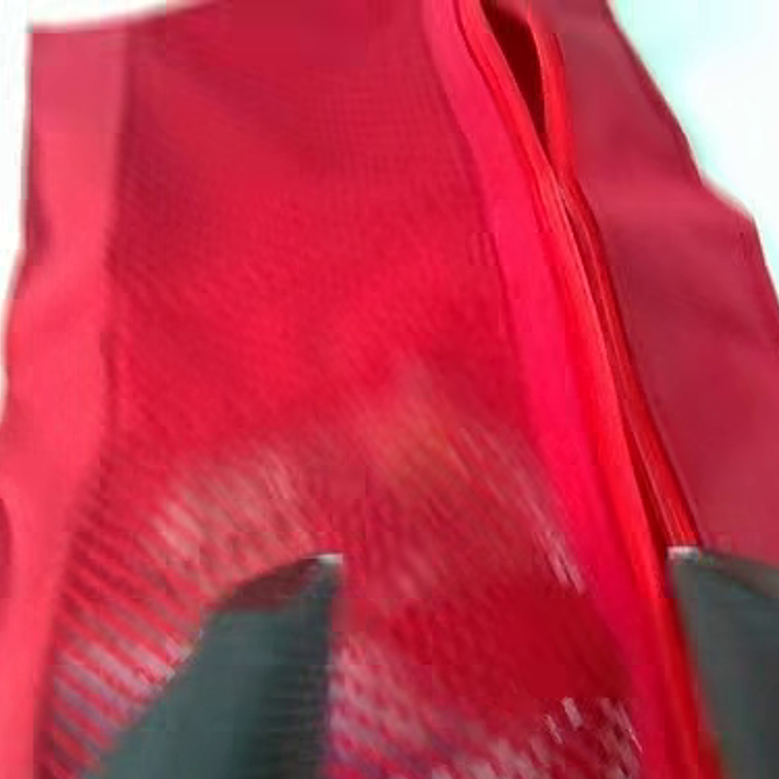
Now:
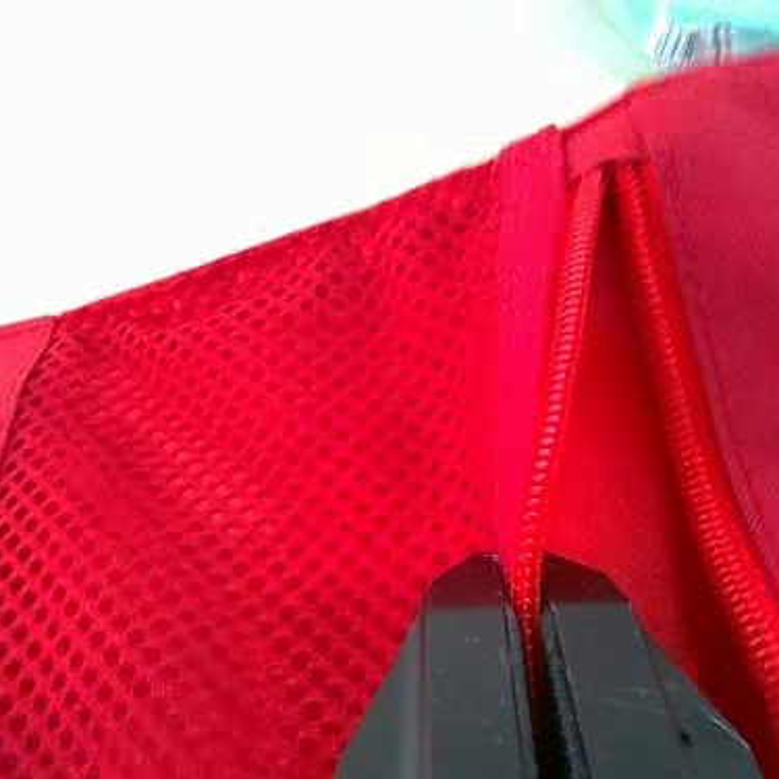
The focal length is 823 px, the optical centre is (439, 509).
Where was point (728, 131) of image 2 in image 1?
out of view
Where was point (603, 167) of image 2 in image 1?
out of view
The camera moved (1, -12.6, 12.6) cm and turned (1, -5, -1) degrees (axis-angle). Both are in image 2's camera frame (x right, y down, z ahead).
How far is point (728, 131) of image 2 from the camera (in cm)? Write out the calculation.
In image 1: out of view, so can't triangulate
Depth ≈ 11.3 cm
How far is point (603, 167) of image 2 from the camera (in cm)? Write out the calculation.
In image 1: out of view, so can't triangulate
Depth ≈ 11.2 cm
